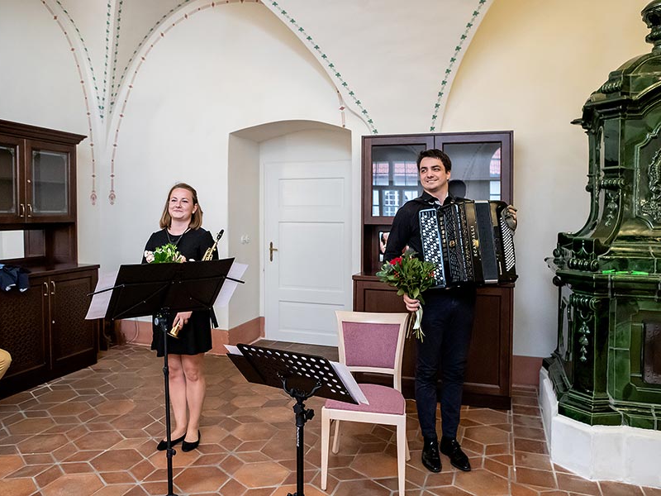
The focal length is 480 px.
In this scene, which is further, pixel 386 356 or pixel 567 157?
pixel 567 157

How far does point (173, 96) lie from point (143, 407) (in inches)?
123

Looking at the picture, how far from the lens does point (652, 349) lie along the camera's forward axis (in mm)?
2631

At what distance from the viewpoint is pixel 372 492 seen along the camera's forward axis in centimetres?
248

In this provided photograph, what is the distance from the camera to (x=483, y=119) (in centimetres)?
401

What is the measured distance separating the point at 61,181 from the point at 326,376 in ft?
12.8

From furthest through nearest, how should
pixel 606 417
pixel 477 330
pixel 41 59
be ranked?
pixel 41 59 → pixel 477 330 → pixel 606 417

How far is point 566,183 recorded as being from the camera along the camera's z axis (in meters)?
3.85

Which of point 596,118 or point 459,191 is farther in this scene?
point 459,191

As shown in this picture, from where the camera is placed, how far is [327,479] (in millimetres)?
2602

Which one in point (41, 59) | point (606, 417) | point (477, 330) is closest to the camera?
point (606, 417)

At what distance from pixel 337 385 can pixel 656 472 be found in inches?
77.9

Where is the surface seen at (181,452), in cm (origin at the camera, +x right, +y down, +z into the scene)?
(-90, 123, 290)

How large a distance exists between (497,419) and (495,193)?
5.46 feet

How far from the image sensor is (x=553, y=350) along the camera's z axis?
3.95 metres

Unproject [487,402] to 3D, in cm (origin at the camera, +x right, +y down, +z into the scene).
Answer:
(117, 115, 358)

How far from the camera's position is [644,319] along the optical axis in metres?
2.64

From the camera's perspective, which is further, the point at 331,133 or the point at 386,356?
the point at 331,133

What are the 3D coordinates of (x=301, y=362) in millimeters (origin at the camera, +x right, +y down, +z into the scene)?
(-109, 426, 1792)

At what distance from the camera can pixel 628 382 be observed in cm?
266

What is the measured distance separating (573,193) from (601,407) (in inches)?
72.5

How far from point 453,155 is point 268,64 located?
2.06m

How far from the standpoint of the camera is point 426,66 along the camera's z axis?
3.79m
